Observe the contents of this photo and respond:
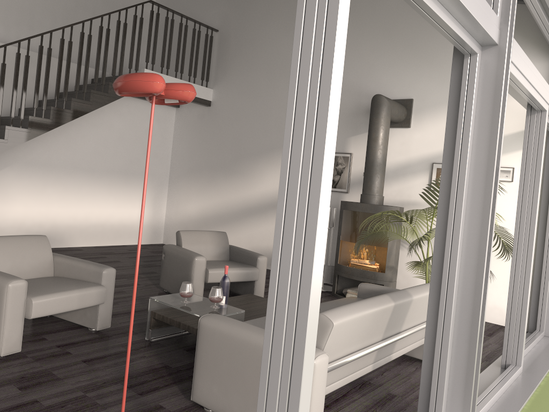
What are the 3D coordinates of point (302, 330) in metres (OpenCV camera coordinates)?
(0.08, 0.41, 1.36)

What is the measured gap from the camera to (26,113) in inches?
272

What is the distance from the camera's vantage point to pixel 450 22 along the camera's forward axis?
2.23 meters

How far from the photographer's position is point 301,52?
142 cm

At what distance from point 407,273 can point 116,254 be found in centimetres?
450

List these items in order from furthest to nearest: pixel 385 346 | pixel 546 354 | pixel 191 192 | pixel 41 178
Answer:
pixel 191 192
pixel 41 178
pixel 546 354
pixel 385 346

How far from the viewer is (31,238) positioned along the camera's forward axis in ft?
13.2

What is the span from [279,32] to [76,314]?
556cm

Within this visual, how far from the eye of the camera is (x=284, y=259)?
1.40m

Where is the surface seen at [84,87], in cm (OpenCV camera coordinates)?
(-272, -143, 682)

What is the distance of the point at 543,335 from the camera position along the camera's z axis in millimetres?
5097

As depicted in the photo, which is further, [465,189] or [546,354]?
[546,354]

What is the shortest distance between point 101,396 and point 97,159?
19.5ft

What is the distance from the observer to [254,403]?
248 centimetres

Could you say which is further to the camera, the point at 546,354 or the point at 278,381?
the point at 546,354

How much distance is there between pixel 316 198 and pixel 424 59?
5513mm

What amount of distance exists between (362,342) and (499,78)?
65.9 inches

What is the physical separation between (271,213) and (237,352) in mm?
5154

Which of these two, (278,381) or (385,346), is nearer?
(278,381)

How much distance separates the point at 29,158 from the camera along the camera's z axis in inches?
286

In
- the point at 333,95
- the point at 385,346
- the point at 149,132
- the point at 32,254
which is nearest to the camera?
the point at 333,95

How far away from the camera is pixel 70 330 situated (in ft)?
12.7

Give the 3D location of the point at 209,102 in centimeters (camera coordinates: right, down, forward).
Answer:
(-119, -156, 871)
